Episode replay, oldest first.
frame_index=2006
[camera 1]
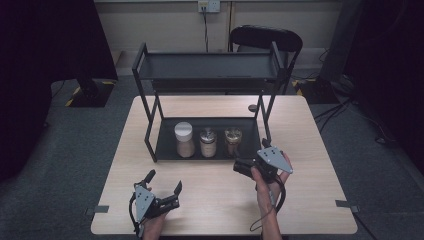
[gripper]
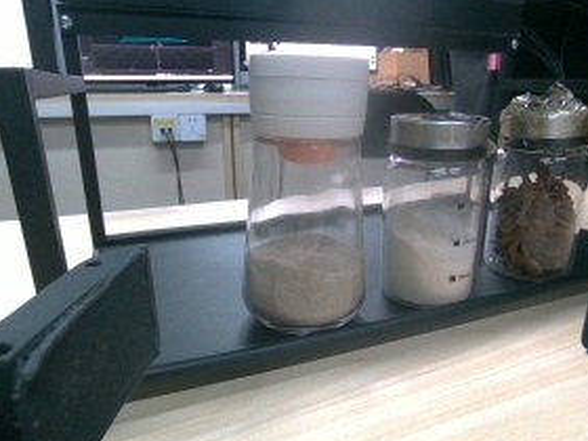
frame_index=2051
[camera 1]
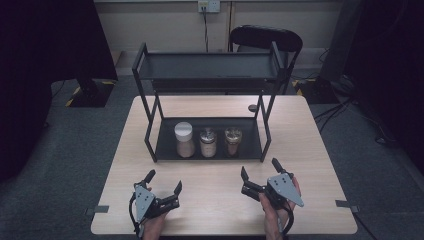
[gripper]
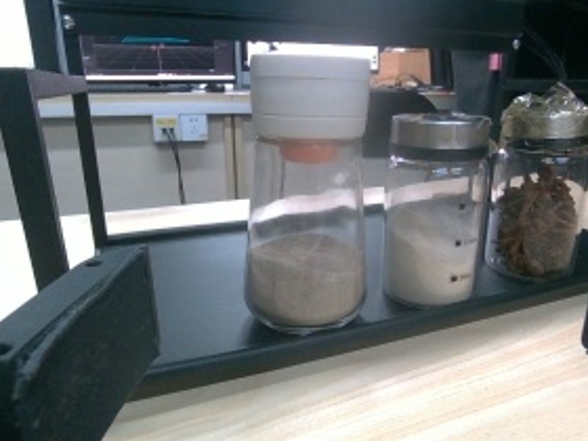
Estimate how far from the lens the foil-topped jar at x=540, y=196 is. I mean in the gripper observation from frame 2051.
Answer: 32.4cm
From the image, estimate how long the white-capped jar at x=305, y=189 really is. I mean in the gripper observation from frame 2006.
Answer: 13.8cm
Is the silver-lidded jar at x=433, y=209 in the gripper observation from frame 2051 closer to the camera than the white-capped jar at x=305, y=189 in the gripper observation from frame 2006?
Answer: no
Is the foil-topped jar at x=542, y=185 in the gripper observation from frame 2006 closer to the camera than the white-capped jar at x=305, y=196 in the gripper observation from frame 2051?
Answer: no
